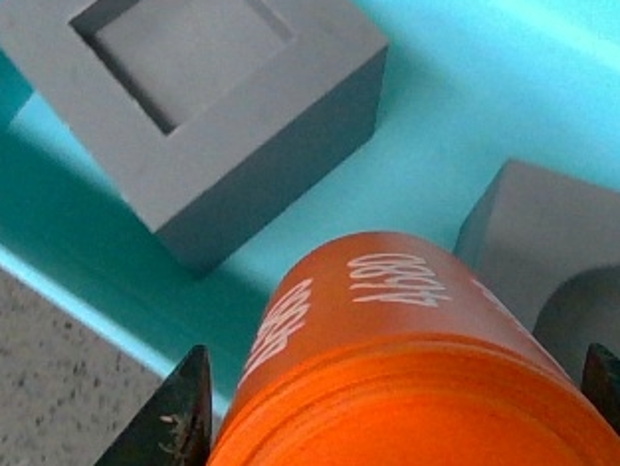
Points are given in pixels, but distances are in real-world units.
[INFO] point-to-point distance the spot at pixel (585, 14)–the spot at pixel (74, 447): 0.258 m.
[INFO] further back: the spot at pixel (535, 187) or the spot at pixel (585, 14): The spot at pixel (585, 14).
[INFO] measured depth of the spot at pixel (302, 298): 0.108 m.
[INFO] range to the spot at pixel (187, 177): 0.219 m.
